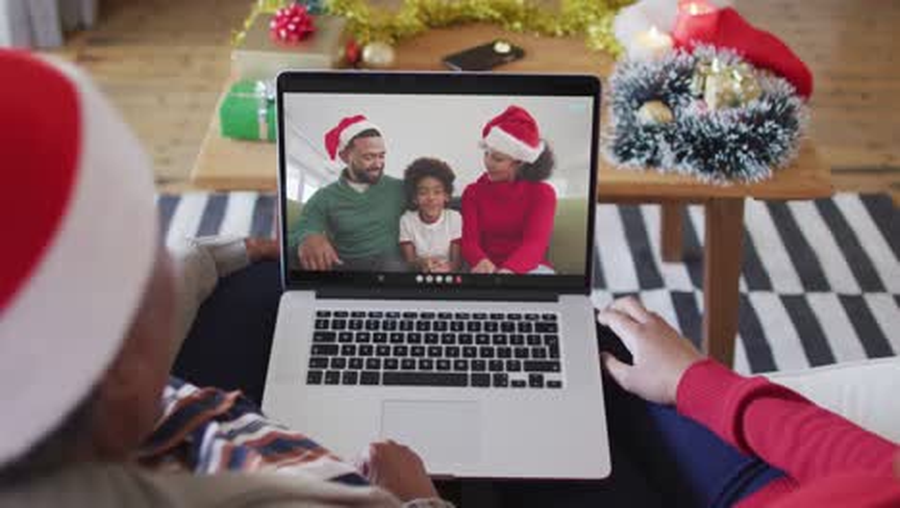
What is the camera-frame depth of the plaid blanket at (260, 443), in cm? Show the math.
Edge pixels: (143, 444), (369, 482)
Physical size parallel to the image plane ≈ 19.0 cm
Size in pixels = √((369 − 143)² + (482 − 444)²) = 229 px
Focal length ≈ 1140 px
Distance = focal length × physical size ÷ size in pixels = 1140 × 19.0 ÷ 229 = 94.6 cm
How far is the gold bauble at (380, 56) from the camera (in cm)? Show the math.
Edge pixels: (361, 54), (395, 54)
Physical size parallel to the image plane ≈ 5.1 cm
Size in pixels = 395 − 361 = 34 px
Distance = focal length × physical size ÷ size in pixels = 1140 × 5.1 ÷ 34 = 171.0 cm
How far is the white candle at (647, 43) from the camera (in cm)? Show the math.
Edge pixels: (627, 50), (671, 39)
Physical size parallel to the image plane ≈ 6.6 cm
Size in pixels = √((671 − 627)² + (50 − 39)²) = 45 px
Distance = focal length × physical size ÷ size in pixels = 1140 × 6.6 ÷ 45 = 167.2 cm
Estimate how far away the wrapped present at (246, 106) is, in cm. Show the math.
Edge pixels: (246, 79), (246, 140)
Physical size parallel to the image plane ≈ 8.3 cm
Size in pixels = 140 − 79 = 61 px
Distance = focal length × physical size ÷ size in pixels = 1140 × 8.3 ÷ 61 = 155.1 cm
